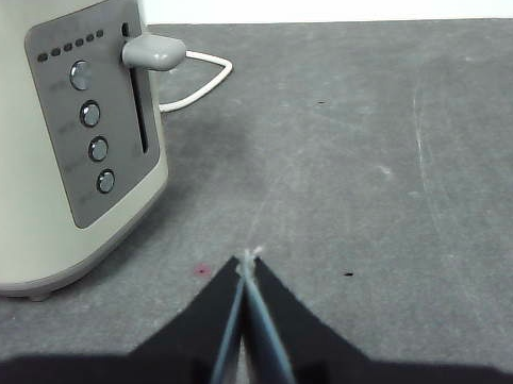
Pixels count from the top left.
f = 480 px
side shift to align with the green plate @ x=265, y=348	not found
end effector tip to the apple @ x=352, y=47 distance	no apple visible
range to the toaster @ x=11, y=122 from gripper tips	140 millimeters
